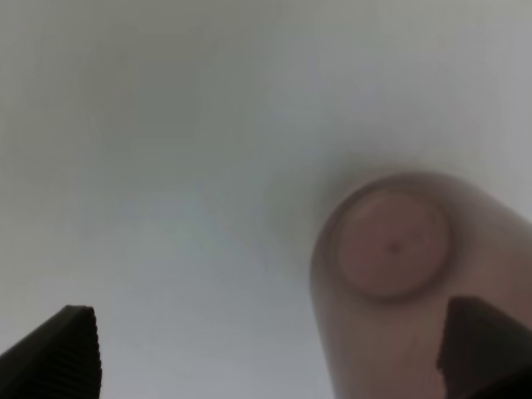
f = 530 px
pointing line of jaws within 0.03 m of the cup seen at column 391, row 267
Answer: no
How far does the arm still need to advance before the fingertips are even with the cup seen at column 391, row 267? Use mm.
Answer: 54
